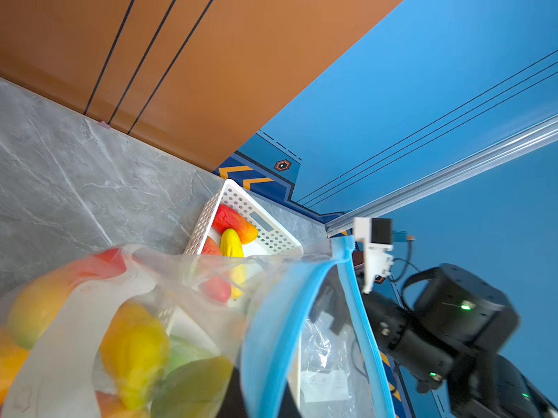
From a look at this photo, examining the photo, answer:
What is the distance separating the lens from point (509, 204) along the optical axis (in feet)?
2.294

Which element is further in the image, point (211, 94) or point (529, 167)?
point (529, 167)

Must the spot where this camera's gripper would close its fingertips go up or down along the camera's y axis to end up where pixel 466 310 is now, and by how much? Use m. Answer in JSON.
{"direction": "down", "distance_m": 0.044}

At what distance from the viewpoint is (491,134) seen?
68.0 centimetres

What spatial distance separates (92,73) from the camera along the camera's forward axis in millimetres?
337

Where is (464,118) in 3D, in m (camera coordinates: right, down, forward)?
(0.443, -0.206, 0.604)

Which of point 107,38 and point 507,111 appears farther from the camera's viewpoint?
point 507,111

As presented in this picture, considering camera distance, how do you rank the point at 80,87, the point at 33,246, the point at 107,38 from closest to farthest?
1. the point at 33,246
2. the point at 107,38
3. the point at 80,87

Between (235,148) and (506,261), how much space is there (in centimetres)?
76.1

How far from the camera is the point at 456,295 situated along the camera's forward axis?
0.253m

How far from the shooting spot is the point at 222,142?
514 millimetres

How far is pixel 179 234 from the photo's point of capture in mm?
422

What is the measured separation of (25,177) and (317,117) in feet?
1.623

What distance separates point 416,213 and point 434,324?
0.653 m

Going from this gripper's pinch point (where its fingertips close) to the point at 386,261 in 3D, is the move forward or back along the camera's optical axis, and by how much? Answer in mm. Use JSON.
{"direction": "forward", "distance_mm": 218}

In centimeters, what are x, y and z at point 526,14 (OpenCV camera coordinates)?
(39.9, -29.6, 41.1)

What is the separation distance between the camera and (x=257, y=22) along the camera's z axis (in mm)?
332

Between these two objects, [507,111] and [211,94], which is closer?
[211,94]

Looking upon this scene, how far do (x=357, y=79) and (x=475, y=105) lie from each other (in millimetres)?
322

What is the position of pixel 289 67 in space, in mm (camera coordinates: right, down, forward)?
(15, -227, 399)

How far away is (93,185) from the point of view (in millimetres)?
338

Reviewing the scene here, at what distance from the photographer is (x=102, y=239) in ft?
1.050

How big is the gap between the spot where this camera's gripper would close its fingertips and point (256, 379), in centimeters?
2.9

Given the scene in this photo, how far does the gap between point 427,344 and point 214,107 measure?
1.508 ft

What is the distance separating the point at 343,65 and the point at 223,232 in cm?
36.0

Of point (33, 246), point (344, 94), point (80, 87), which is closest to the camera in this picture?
point (33, 246)

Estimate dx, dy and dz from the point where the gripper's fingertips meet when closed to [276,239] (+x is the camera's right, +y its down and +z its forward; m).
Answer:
(-0.001, 0.019, 0.472)
